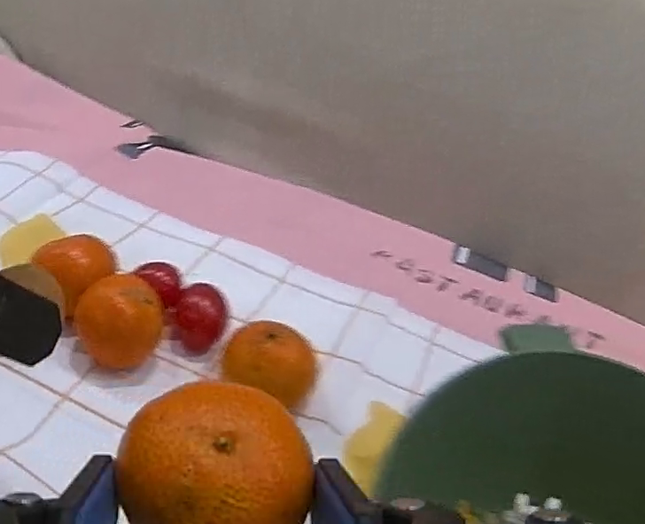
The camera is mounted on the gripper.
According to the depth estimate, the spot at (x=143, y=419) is 13.2 centimetres from the camera.
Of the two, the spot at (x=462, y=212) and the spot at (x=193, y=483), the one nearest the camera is the spot at (x=193, y=483).
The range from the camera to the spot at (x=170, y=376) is 31.4 centimetres.
